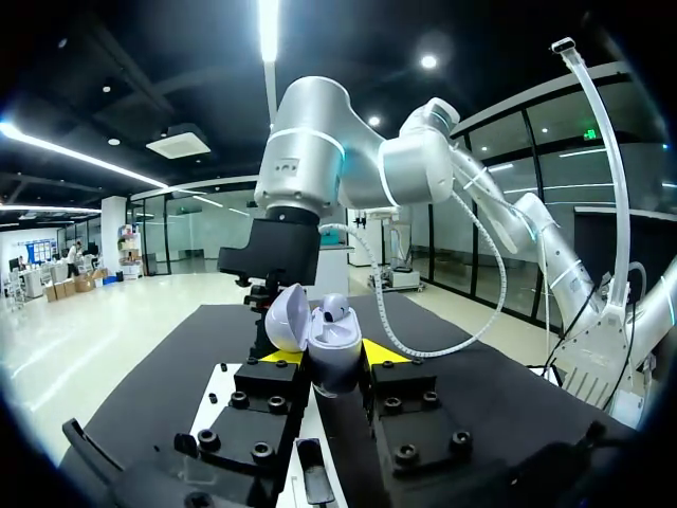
Tell me how far into the scene pixel <201, 125> sits, measured from the camera. Measure in metres. Roughly is fine. Answer: 2.4 meters
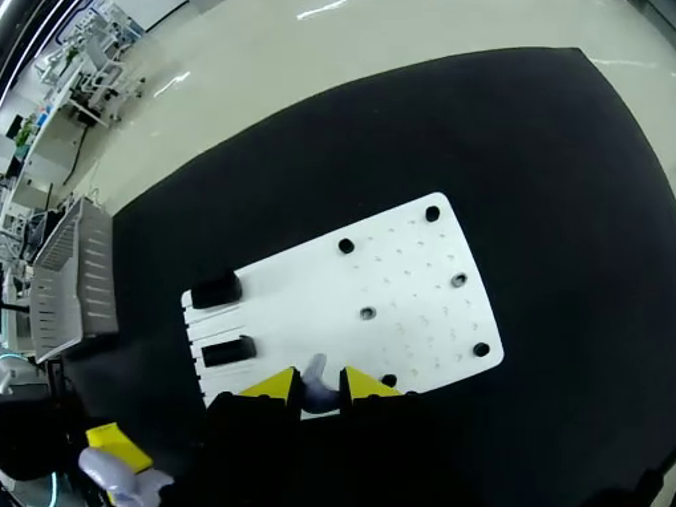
Tell me how far into the scene pixel <504, 254> sits, measured from the camera. Measure in metres. Roughly is fine. Answer: 0.2 meters
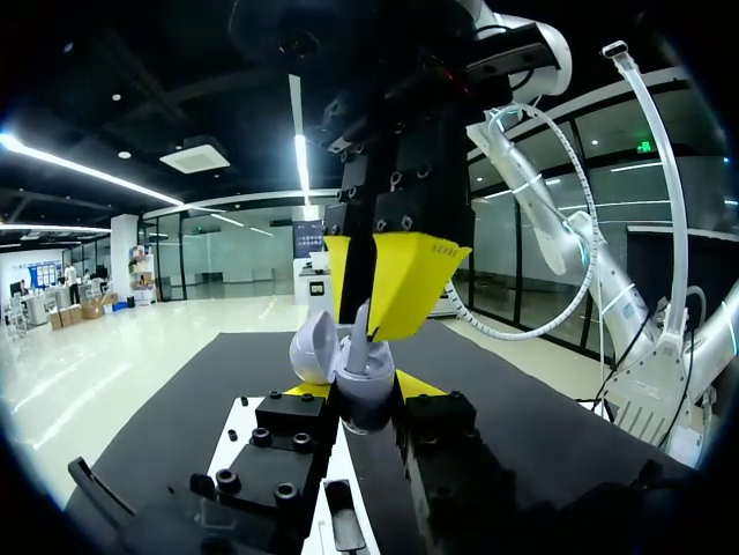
Tell me how far into the scene pixel <536, 349> sits, measured from the camera. Measure in metres. Roughly is fine. Answer: 1.9 meters
